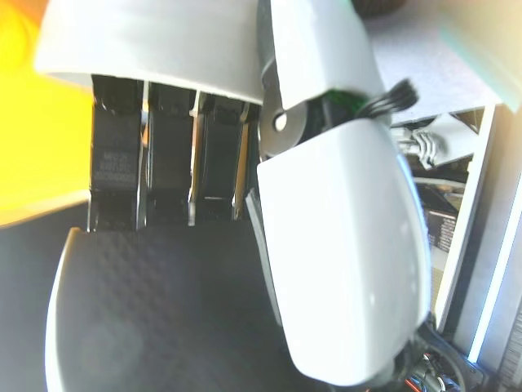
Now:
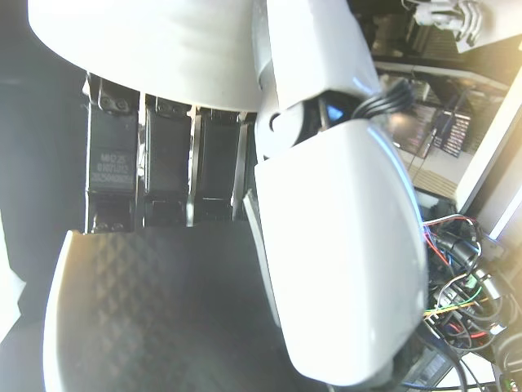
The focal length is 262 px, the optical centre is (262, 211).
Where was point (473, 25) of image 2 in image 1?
[429, 150]
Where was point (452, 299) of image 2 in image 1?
out of view
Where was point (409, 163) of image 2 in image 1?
hidden
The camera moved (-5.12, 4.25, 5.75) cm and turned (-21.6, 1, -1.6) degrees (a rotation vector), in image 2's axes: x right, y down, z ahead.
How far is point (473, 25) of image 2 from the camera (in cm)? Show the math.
In image 1: (429, 150)
Lens distortion: too large to triangulate
Depth by eye: about 87.7 cm
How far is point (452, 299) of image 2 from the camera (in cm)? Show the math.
In image 1: out of view, so can't triangulate
Depth by eye: about 37.1 cm
